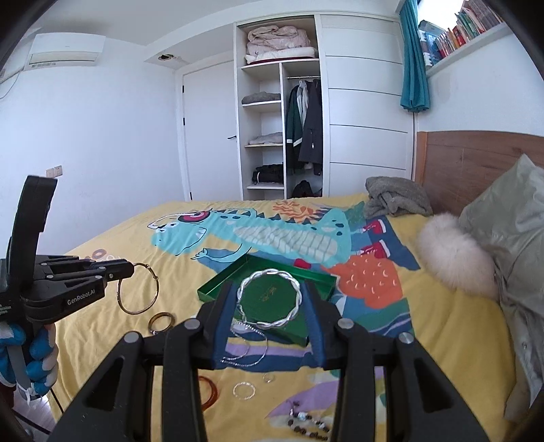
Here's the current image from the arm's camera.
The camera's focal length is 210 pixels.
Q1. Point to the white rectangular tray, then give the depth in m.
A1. Not visible

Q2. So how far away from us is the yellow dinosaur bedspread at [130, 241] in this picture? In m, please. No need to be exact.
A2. About 0.9 m

